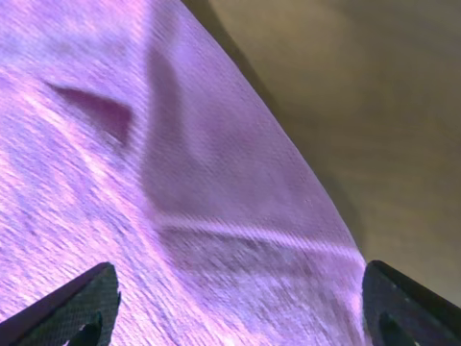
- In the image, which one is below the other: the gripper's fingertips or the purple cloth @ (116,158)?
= the gripper's fingertips
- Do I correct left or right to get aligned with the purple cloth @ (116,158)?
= left
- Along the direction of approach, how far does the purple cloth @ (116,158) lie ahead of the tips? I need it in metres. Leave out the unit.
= 0.059
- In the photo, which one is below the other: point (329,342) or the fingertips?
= point (329,342)
